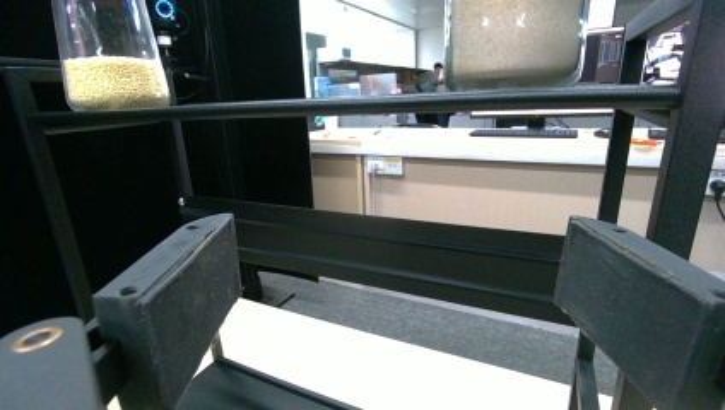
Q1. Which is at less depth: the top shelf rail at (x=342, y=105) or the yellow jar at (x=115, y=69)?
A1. The top shelf rail

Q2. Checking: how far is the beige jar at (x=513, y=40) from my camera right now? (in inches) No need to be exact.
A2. ~5 inches

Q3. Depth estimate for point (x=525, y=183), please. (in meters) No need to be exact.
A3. ~1.33 meters

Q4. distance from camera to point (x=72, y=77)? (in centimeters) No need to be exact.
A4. ~23 centimeters

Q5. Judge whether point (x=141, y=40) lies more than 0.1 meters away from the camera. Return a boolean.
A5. True

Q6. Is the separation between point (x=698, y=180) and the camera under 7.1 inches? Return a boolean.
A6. True

